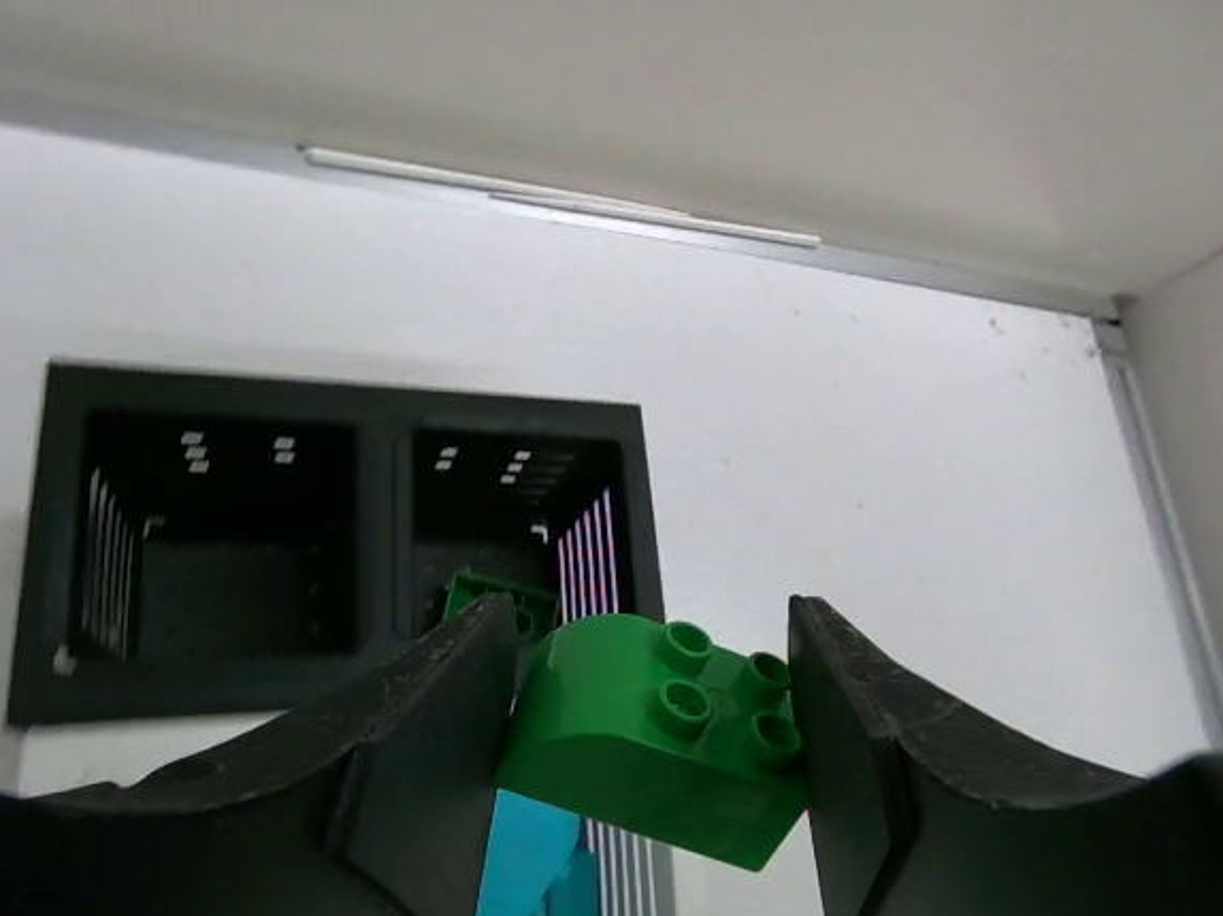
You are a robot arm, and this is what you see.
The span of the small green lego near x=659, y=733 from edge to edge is 4.7 cm.
